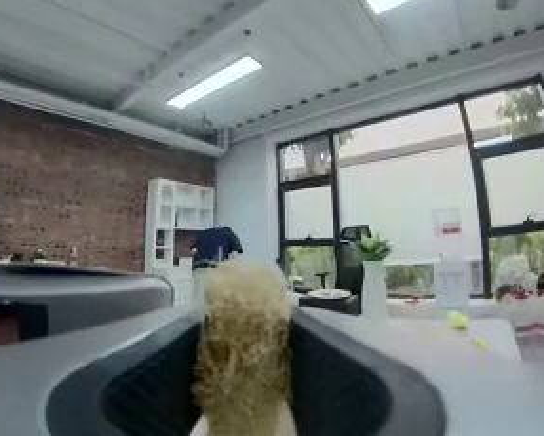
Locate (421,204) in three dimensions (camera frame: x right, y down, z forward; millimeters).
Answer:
(1721, -114, 3141)

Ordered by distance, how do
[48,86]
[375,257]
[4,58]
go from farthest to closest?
[48,86] → [4,58] → [375,257]

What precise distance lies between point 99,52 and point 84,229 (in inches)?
81.34

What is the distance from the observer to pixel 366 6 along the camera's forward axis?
190.3cm

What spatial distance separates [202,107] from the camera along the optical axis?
12.159 feet

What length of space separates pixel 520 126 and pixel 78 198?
16.665 feet

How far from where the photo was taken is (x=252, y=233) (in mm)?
4241

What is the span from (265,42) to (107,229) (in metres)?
2.902

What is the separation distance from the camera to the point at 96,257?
3212 mm

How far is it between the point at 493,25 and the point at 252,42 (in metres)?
2.380

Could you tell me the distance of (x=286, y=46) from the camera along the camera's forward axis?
2.449 meters

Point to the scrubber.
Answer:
[242,376]

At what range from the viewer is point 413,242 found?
3.193 metres

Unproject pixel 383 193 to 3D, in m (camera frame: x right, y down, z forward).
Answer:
(1.367, -0.277, 3.417)

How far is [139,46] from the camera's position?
227.7 centimetres

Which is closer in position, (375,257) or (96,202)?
(375,257)

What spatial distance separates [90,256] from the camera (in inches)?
124.20

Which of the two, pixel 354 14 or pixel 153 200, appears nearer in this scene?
pixel 354 14
